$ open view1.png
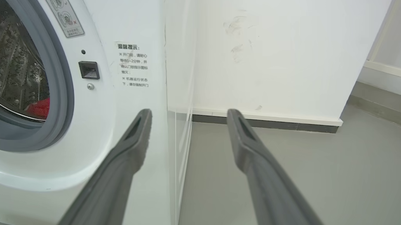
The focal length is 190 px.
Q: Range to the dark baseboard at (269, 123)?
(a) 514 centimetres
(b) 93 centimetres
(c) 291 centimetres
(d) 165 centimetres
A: (b) 93 centimetres
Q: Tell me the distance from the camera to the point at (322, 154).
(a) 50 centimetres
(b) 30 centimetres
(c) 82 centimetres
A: (c) 82 centimetres
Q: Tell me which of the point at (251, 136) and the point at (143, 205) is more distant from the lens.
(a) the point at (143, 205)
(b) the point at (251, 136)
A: (a) the point at (143, 205)
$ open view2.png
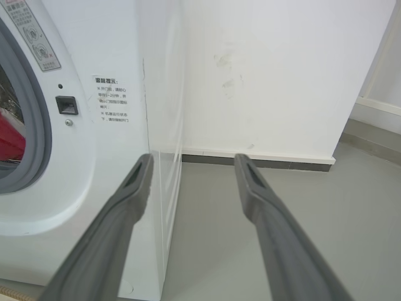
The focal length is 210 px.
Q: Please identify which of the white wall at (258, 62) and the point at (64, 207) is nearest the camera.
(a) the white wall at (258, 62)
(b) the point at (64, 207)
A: (b) the point at (64, 207)
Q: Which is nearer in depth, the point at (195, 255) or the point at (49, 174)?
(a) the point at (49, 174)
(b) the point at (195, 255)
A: (a) the point at (49, 174)
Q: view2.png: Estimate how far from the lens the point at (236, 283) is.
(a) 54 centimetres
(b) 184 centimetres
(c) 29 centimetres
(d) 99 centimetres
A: (a) 54 centimetres
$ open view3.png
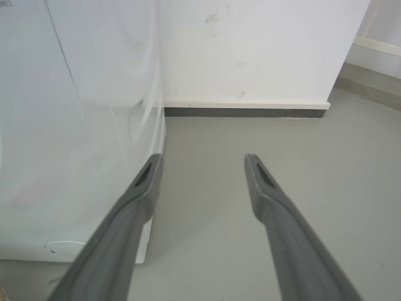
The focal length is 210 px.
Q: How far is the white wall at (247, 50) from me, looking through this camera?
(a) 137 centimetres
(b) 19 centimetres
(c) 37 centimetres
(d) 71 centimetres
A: (d) 71 centimetres
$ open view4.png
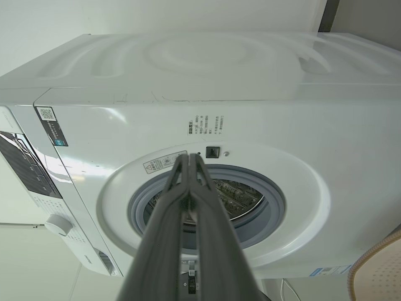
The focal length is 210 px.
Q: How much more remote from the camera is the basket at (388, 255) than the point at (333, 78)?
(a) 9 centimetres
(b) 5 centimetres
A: (a) 9 centimetres
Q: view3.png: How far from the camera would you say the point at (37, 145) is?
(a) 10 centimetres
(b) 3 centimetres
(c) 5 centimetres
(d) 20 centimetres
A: (d) 20 centimetres
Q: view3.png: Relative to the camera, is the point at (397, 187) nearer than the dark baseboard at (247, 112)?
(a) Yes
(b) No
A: (a) Yes
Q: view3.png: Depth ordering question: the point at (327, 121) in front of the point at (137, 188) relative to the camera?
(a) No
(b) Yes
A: (a) No
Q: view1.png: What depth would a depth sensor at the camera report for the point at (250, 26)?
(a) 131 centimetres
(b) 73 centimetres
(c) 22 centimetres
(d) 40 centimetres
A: (b) 73 centimetres
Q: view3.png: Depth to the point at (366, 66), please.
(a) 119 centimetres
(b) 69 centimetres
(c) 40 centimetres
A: (a) 119 centimetres
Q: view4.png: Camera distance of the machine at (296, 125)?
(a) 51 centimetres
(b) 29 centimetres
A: (b) 29 centimetres
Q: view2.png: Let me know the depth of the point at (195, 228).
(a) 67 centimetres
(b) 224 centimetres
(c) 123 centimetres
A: (a) 67 centimetres
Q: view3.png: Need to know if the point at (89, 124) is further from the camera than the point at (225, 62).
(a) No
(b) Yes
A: (a) No
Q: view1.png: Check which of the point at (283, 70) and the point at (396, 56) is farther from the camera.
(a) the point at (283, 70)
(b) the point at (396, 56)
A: (b) the point at (396, 56)
